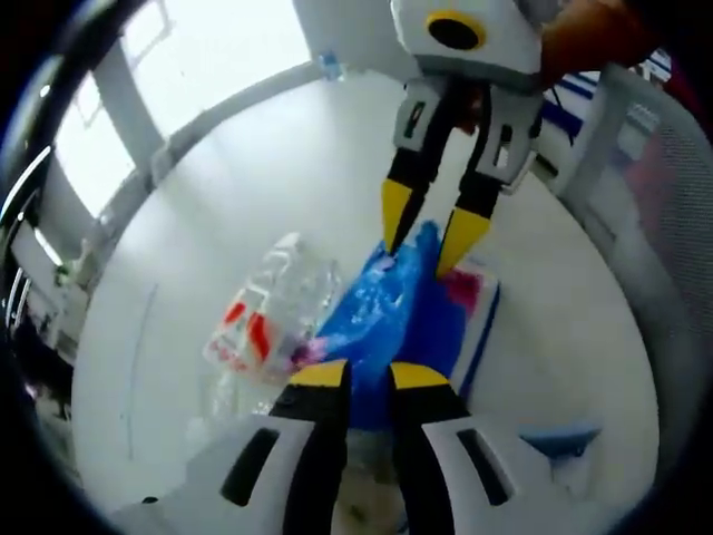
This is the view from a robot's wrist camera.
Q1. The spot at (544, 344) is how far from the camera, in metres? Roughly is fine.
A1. 0.12 meters

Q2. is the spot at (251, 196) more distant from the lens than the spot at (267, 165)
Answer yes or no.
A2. no

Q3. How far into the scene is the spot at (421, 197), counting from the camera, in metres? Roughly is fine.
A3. 0.14 meters

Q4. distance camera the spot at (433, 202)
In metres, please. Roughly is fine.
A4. 0.23 meters

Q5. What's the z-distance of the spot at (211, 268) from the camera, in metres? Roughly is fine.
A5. 0.25 meters

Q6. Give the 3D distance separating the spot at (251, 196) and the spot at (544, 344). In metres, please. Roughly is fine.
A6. 0.40 meters

